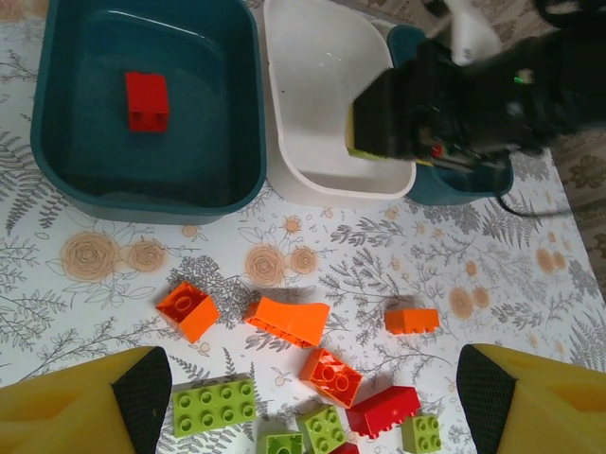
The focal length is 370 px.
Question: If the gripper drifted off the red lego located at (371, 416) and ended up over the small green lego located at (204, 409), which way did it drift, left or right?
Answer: Left

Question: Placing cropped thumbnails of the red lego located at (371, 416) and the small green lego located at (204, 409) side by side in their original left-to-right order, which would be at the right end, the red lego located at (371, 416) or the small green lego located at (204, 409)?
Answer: The red lego

